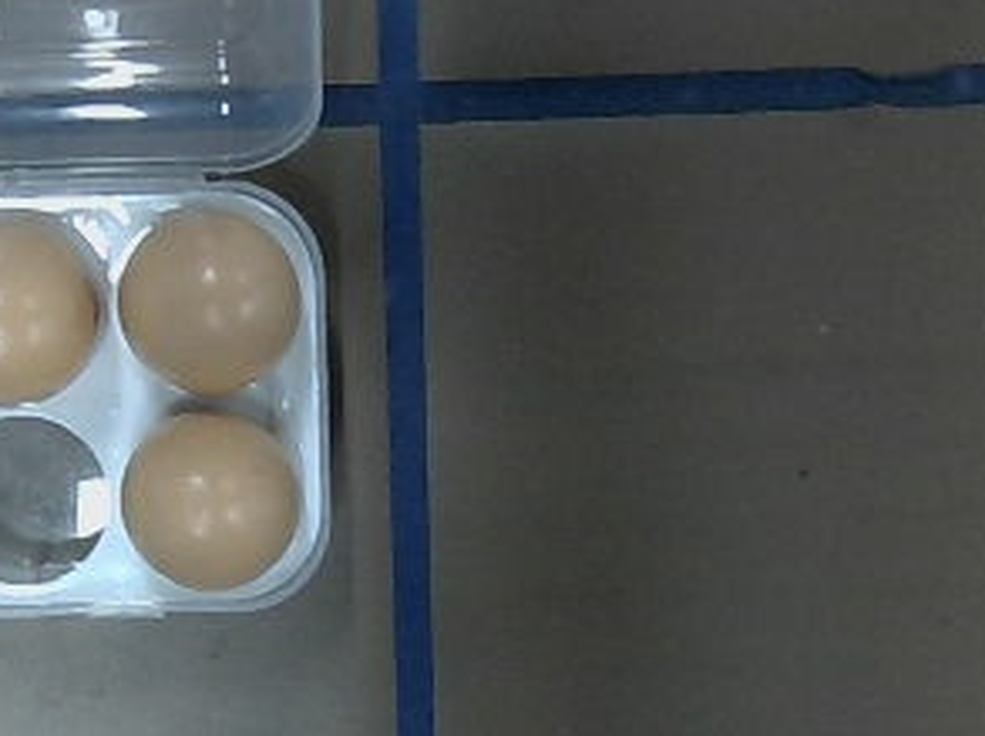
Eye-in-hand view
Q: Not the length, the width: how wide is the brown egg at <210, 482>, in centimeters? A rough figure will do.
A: About 4 centimeters.
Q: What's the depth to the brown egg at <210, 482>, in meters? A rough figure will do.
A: About 0.35 meters.
